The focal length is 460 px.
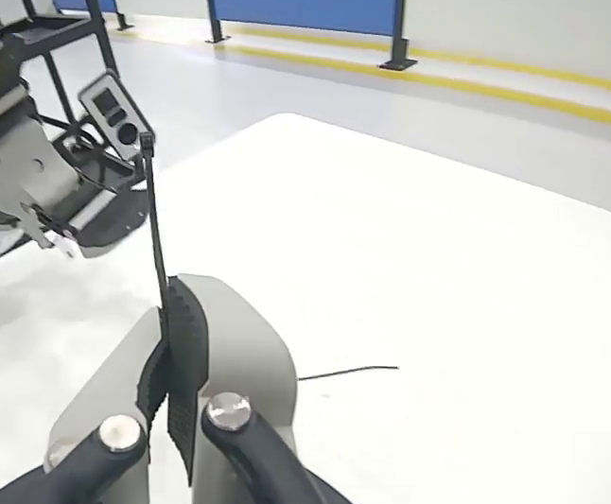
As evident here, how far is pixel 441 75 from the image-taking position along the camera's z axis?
2344 mm

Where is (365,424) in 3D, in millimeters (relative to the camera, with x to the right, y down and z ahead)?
(42, 129, 336)

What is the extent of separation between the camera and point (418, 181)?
589 mm

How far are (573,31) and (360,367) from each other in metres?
2.201

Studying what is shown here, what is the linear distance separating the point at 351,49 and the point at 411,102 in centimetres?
73.6

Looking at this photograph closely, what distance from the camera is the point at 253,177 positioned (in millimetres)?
603

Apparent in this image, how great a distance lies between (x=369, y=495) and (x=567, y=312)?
0.774 feet

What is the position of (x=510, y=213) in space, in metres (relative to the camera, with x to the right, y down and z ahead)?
(0.208, -0.033, 0.533)

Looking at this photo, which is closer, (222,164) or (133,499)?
(133,499)

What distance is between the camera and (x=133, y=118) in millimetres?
347

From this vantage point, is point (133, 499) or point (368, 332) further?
point (368, 332)

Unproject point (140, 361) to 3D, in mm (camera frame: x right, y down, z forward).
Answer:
(-37, 27, 96)

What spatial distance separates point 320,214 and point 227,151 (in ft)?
0.660

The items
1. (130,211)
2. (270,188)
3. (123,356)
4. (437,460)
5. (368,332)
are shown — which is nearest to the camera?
(123,356)

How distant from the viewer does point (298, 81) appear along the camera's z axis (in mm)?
2512

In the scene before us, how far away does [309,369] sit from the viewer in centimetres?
37.2

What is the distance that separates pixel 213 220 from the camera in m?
0.529

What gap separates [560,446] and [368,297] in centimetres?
17.5

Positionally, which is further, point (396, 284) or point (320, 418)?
point (396, 284)

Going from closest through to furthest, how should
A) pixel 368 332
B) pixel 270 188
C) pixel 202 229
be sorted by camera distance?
1. pixel 368 332
2. pixel 202 229
3. pixel 270 188

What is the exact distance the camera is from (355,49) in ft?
9.053

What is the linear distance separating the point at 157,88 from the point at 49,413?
8.570 feet

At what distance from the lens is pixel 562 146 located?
1879mm
